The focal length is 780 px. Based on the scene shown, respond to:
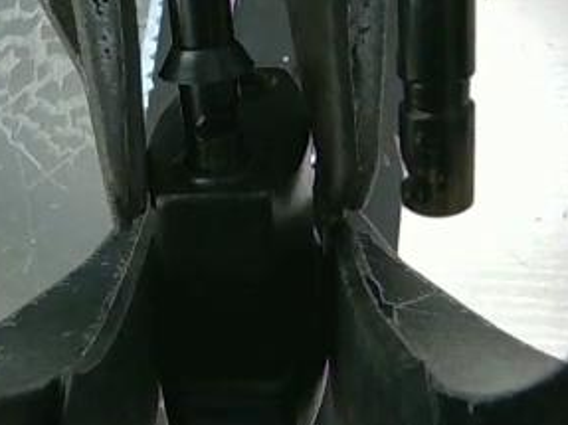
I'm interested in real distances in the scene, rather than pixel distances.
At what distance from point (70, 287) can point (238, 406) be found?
0.039m

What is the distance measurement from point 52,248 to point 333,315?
14.94 inches

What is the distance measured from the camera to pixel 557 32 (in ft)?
1.013

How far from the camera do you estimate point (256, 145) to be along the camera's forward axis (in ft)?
0.386

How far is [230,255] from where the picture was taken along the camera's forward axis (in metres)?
0.115

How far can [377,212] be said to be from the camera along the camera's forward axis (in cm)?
34.6

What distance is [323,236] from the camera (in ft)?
0.411

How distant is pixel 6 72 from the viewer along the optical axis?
1.688 feet

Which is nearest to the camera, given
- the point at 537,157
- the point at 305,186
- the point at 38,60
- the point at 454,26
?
the point at 454,26

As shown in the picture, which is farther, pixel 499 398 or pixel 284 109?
pixel 284 109

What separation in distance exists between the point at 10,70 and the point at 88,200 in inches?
5.27

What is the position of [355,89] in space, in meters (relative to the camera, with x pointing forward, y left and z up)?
(0.109, -0.010, 0.018)

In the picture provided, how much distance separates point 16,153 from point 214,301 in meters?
0.410

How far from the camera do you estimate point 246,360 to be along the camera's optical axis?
0.401 feet

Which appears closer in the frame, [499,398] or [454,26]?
[499,398]

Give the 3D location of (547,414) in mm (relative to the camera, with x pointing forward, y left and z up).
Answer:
(41, -13, -10)

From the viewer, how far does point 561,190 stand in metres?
0.299

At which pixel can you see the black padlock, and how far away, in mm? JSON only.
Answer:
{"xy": [232, 299], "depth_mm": 118}
